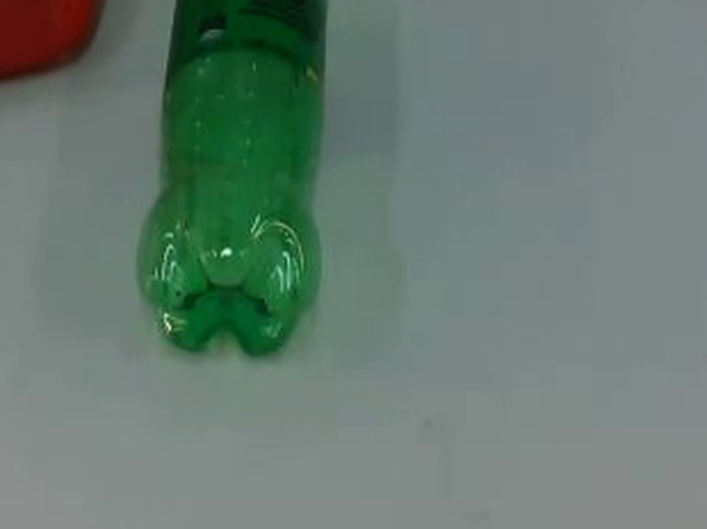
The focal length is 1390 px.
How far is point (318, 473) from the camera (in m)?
0.453
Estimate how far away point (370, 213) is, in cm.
52.5
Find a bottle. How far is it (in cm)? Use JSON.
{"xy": [231, 238], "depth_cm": 45.4}
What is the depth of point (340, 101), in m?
0.565
